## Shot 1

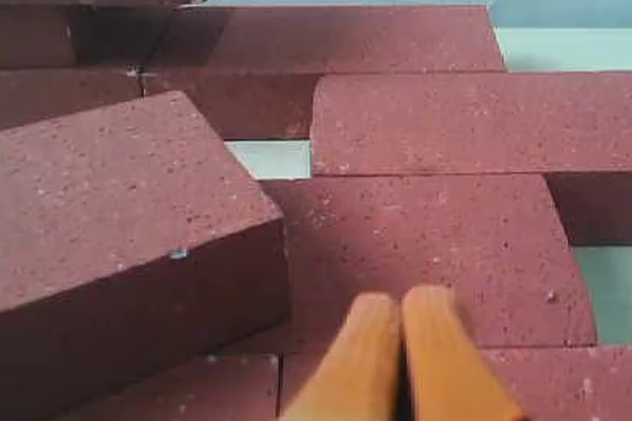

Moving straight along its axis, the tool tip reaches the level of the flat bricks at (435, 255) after 20.3 cm.
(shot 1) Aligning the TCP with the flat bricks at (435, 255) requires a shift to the right.
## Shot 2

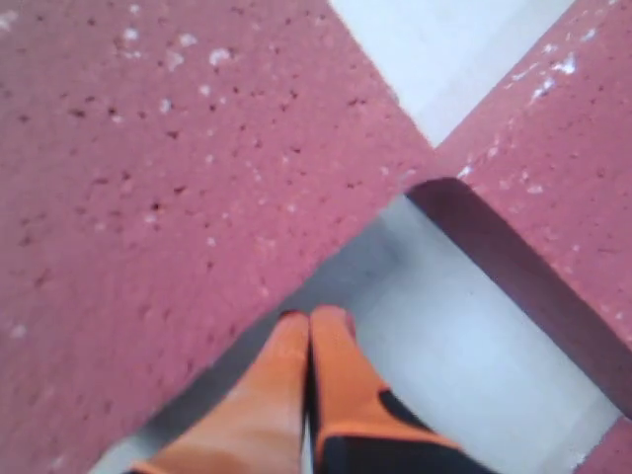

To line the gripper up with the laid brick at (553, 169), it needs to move 6.6 cm right.
